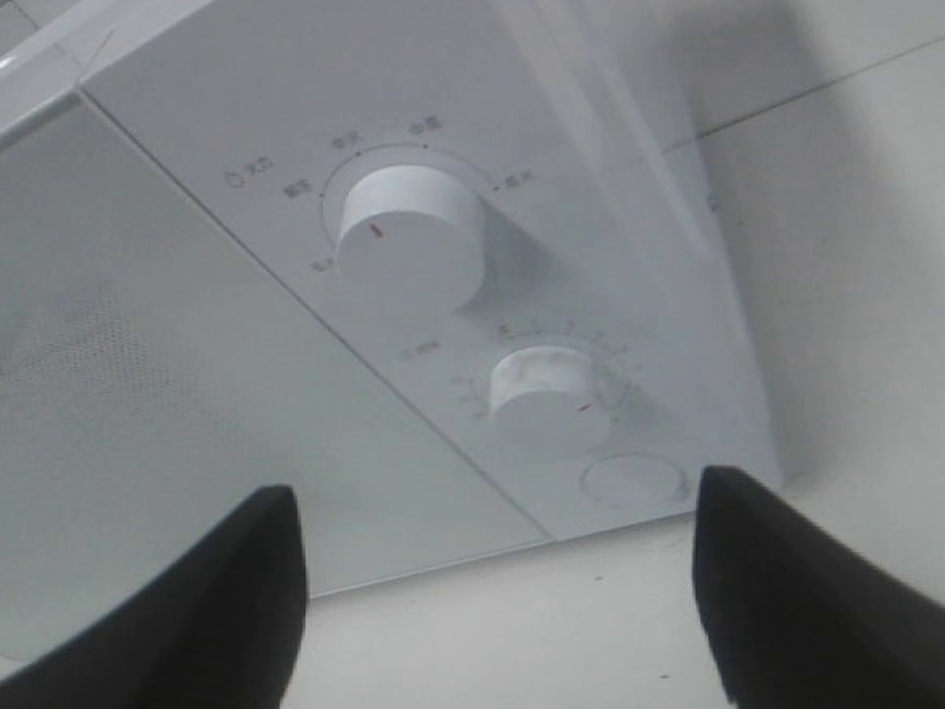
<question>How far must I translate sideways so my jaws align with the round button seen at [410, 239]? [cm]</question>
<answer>left: 1.5 cm</answer>
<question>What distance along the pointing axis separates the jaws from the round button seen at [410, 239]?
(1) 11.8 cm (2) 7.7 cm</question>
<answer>2</answer>
